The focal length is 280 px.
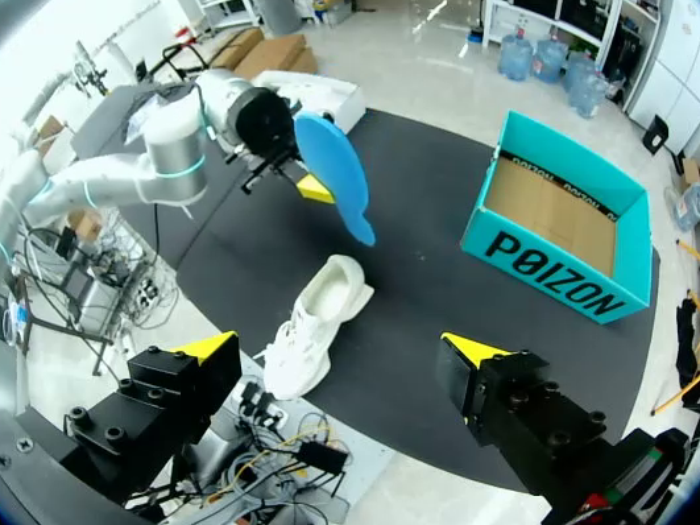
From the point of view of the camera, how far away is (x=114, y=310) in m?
1.45

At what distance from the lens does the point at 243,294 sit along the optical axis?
1.901ft

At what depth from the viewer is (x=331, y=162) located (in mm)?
223

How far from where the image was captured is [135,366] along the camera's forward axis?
0.07m

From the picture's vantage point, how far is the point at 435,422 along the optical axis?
435mm

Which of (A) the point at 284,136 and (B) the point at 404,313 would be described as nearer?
(A) the point at 284,136

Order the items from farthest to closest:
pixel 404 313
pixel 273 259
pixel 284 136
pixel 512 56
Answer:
pixel 512 56 → pixel 273 259 → pixel 404 313 → pixel 284 136

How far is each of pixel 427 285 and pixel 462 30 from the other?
3186 mm

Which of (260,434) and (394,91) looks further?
(394,91)

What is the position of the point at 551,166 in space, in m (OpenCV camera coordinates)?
(0.481, -0.213, 0.504)

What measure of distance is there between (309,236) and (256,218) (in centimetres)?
15.1

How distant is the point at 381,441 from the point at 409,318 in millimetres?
243

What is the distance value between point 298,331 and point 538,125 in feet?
2.04

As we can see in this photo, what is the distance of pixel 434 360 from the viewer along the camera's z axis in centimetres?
47.6

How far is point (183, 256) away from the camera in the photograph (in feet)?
2.11

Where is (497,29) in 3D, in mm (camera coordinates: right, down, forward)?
(1482, -2207, 1704)

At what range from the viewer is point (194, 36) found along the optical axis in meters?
3.08

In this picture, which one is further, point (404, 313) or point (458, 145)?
point (458, 145)

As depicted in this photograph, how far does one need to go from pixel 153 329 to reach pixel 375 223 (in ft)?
5.38

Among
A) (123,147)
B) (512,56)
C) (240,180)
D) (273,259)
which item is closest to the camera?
(273,259)

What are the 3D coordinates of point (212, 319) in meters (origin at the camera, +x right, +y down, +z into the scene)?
(-0.308, 0.135, 0.571)

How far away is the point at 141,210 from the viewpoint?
29.32 inches

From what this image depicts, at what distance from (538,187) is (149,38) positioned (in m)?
5.30
